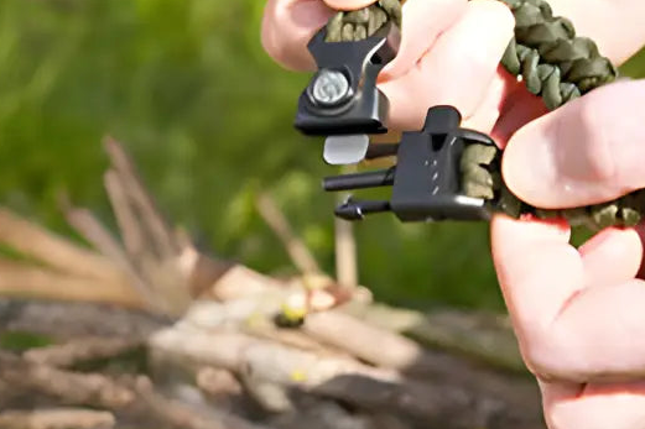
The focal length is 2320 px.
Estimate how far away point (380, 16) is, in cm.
58.9
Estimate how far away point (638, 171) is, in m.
0.567
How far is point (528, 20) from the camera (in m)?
0.608
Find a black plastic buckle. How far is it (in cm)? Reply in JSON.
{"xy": [417, 174], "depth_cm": 57.1}
